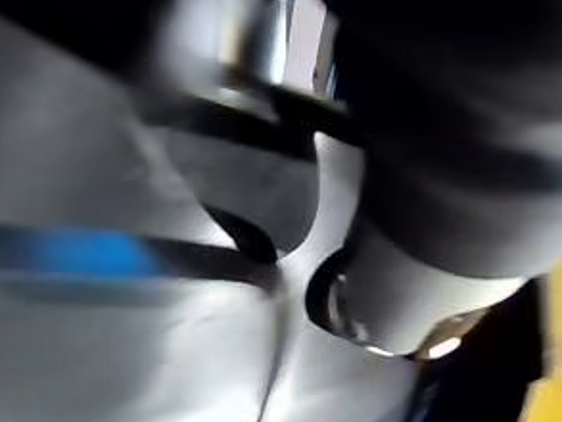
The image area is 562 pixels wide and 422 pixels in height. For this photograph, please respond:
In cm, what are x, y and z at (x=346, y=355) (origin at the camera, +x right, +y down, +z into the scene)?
(1.7, 3.8, 14.9)

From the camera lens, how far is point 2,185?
0.289 ft

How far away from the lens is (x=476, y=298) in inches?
3.66

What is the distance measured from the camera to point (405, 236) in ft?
0.274

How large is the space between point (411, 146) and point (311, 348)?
0.079m

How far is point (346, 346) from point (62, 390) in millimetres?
73

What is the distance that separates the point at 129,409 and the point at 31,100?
0.059 meters

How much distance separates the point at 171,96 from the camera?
9.8 cm

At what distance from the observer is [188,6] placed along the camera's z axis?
8.6cm

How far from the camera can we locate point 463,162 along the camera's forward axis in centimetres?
6.8

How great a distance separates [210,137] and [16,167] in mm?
33

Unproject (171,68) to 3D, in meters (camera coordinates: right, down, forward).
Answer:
(-0.017, -0.022, 0.091)

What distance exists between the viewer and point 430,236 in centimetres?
8.1

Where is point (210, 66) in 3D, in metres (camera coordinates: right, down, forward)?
(-0.011, -0.023, 0.093)

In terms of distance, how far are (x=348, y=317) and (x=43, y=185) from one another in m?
0.060

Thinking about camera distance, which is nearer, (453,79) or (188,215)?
(453,79)

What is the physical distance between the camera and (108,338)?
99 mm

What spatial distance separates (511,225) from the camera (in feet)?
0.241

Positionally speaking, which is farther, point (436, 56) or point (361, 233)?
point (361, 233)

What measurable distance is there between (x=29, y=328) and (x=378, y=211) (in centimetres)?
5.9

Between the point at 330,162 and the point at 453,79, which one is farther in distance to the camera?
the point at 330,162
